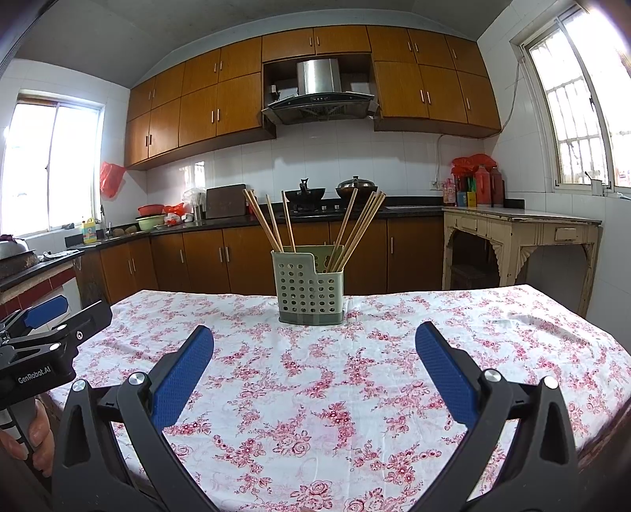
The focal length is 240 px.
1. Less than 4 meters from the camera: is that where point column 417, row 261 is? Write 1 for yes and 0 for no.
1
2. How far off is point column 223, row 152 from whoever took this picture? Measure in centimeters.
About 207.0 centimeters.
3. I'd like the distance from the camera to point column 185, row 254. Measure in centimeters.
About 170.4 centimeters.
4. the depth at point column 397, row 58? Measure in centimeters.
About 137.9 centimeters.
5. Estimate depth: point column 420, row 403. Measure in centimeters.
About 22.9 centimeters.
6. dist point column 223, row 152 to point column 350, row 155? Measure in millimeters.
About 1195 millimeters.
